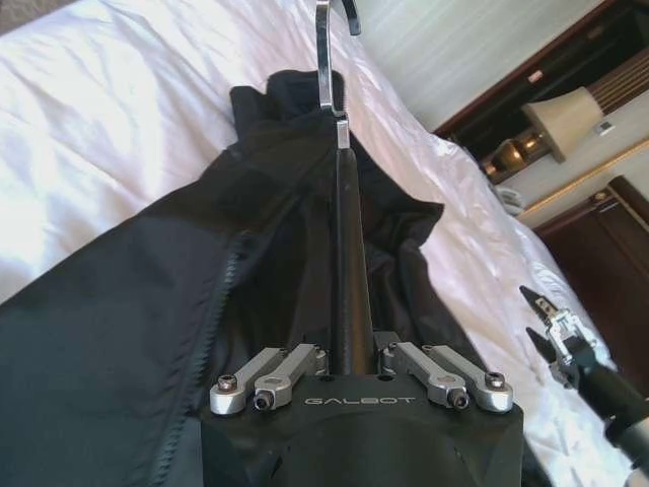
In camera coordinates, the surface at <569, 169> has a depth of 2513 millimeters.
In the real scene, the surface at <159, 322> and the surface at <569, 169> are separated by 2863 millimeters, point to point.
The surface at <608, 302> has a depth from the camera of 1900 millimeters.
Measured from the camera, the surface at <123, 190> is 306 millimeters away.
As for the surface at <159, 322> and the surface at <250, 82>, the farther away is the surface at <250, 82>.
The estimated distance from the surface at <123, 190> to the surface at <608, 302> is 2218 millimeters.
